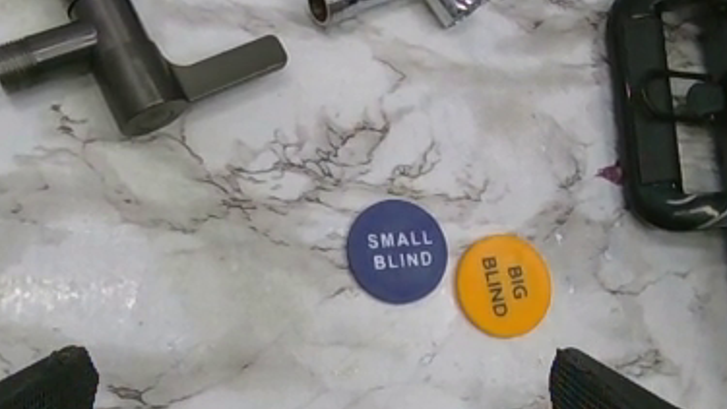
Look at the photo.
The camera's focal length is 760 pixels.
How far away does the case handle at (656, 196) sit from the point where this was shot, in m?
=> The depth is 0.373 m.
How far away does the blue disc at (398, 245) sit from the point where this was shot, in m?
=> The depth is 0.347 m.
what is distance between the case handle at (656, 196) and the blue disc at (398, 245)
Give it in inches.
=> About 5.3 in, straight-line.
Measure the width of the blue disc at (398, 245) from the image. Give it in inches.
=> It measures about 1.8 in.
